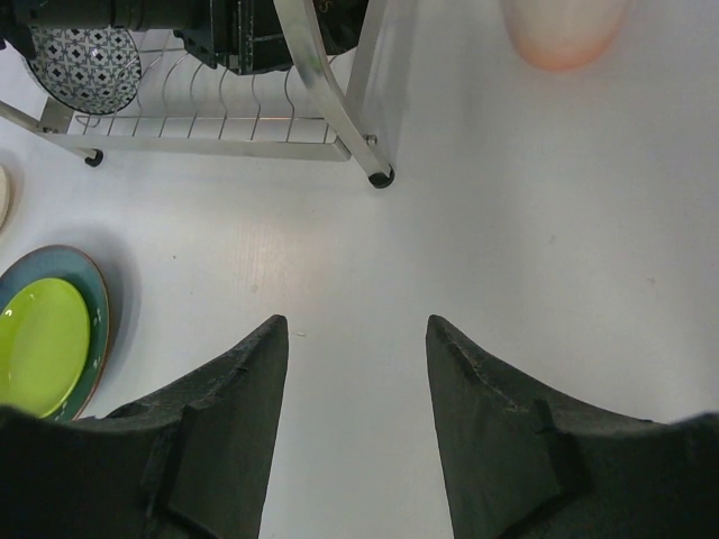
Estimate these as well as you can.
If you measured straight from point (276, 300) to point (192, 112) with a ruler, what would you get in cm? Approx. 26 centimetres
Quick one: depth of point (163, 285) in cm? Approx. 45 centimetres
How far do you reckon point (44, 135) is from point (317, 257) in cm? Approx. 35 centimetres
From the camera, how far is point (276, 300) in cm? Approx. 40 centimetres
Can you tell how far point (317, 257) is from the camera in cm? Approx. 40 centimetres
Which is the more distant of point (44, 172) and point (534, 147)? Point (44, 172)
